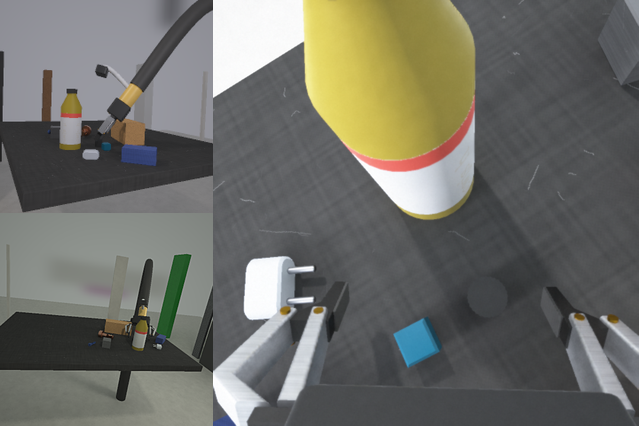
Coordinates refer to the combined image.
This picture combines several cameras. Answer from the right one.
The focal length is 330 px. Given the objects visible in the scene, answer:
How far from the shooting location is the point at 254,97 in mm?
257

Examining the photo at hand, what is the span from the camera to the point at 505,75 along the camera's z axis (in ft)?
0.76

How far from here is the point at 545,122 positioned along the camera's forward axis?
21.9 cm

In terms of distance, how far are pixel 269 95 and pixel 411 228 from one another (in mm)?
159

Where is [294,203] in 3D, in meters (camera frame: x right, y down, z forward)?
(-0.093, -0.007, 0.230)

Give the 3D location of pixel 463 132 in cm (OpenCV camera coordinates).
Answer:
(1.4, -3.1, 12.5)

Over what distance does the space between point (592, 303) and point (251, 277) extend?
20.5 cm

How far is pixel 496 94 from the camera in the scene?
0.752 ft

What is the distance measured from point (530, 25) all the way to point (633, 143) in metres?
0.11

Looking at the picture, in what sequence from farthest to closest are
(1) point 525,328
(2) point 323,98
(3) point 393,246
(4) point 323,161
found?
1. (4) point 323,161
2. (3) point 393,246
3. (1) point 525,328
4. (2) point 323,98

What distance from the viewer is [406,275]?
0.680 feet

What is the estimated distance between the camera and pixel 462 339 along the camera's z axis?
0.19 meters

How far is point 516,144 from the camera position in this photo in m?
0.22

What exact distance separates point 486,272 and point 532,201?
0.05 metres

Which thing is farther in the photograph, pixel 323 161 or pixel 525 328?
pixel 323 161

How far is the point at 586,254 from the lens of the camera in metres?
0.20

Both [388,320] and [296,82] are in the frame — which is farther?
[296,82]
